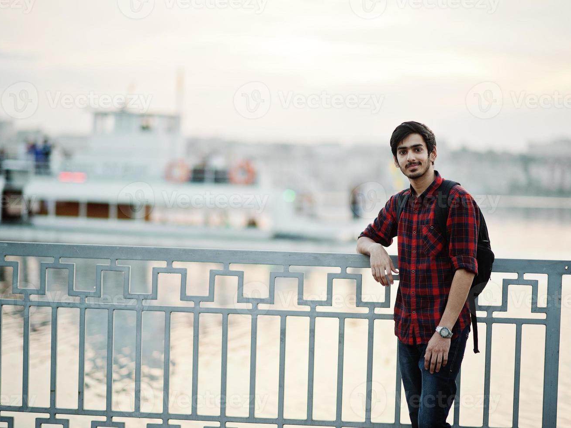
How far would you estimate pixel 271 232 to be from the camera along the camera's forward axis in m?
16.2

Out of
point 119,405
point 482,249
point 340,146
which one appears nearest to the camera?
point 482,249

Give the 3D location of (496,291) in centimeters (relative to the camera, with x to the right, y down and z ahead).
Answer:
(398, 146, 1060)

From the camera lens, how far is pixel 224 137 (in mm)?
59658

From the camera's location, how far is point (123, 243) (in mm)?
16228

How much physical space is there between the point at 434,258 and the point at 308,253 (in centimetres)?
67

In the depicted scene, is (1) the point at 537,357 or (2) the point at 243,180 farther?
(2) the point at 243,180

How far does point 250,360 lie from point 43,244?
45.7 inches

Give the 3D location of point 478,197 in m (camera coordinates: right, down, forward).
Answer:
(5.40, -0.46, 15.74)

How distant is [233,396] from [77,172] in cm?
1391

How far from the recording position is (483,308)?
8.76 feet

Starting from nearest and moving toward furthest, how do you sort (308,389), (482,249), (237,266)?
(482,249) < (308,389) < (237,266)

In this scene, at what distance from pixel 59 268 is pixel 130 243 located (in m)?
13.4

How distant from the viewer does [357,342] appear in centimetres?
770

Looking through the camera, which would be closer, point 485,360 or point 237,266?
point 485,360

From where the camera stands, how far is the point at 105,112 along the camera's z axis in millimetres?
18878

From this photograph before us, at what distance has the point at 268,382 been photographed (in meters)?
5.94

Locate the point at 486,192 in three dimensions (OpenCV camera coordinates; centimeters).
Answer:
(2043, -215, 5719)

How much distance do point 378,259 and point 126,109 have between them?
17.7m

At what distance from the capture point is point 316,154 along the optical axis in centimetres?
6814

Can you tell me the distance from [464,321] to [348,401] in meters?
3.57

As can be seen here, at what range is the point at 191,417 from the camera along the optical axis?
276cm

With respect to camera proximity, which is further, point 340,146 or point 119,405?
point 340,146
